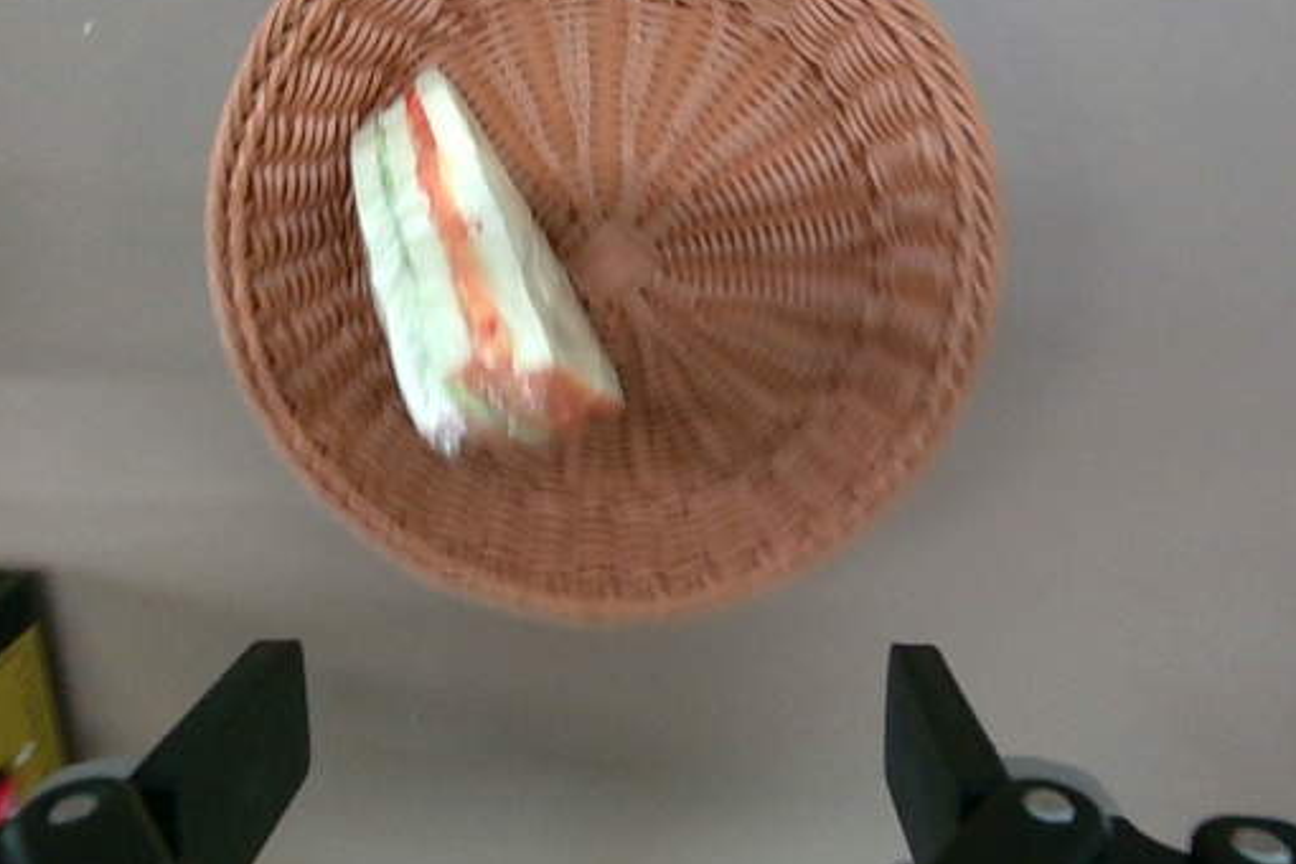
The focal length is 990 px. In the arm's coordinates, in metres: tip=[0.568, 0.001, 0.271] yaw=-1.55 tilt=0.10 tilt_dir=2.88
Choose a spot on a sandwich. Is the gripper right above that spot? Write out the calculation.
Sandwich: pixel (476, 270)
Where the gripper would land: (661, 308)
Error right in the picture ≈ -0.055 m
Error up in the picture ≈ 0.033 m
Picture right, in the arm's axes = (cos(yaw), sin(yaw)) = (cos(-1.55), sin(-1.55)) = (0.021, -1.000)
Picture up, in the arm's axes = (-sin(yaw), cos(yaw)) = (1.000, 0.021)
Move = error right · picture right + error up · picture up = -0.055 · (0.021, -1.000) + 0.033 · (1.000, 0.021) = (0.032, 0.056) m
New position = tip + move = (0.568, 0.001) + (0.032, 0.056) = (0.600, 0.057) m
Distance to move = √(0.032² + 0.056²) = 0.064 m
Lined up (within 0.02 m)? 0.064 ≥ 0.02, so no
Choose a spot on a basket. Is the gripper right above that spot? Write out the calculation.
Basket: pixel (926, 97)
Where the gripper would land: (661, 308)
Error right in the picture ≈ 0.097 m
Error up in the picture ≈ 0.085 m
Picture right, in the arm's axes = (cos(yaw), sin(yaw)) = (cos(-1.55), sin(-1.55)) = (0.021, -1.000)
Picture up, in the arm's axes = (-sin(yaw), cos(yaw)) = (1.000, 0.021)
Move = error right · picture right + error up · picture up = 0.097 · (0.021, -1.000) + 0.085 · (1.000, 0.021) = (0.087, -0.095) m
New position = tip + move = (0.568, 0.001) + (0.087, -0.095) = (0.655, -0.094) m
Distance to move = √(0.087² + (-0.095)²) = 0.129 m
Lined up (within 0.02 m)? 0.129 ≥ 0.02, so no
